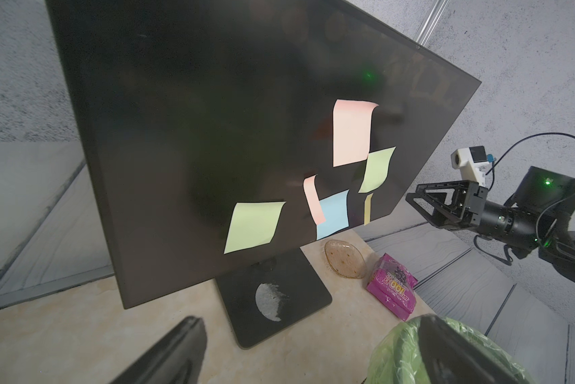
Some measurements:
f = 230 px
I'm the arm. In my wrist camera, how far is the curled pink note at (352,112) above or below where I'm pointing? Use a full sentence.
The up/down move of the end effector in its own frame that lines it up with the curled pink note at (352,112) is 3.7 cm up.
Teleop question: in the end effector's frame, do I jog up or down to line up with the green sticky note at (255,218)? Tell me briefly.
Move down.
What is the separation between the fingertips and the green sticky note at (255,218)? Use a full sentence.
Distance from the claw tips to the green sticky note at (255,218) is estimated at 22.9 cm.
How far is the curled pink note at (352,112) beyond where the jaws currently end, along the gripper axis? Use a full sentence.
Projected onto the approach axis, the distance from the fingertips to the curled pink note at (352,112) comes to 24.3 cm.
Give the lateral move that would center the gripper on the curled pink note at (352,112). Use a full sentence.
Compared with the fingertips, the curled pink note at (352,112) sits off to the side by 6.6 cm to the right.
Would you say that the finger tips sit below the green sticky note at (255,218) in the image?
Yes.
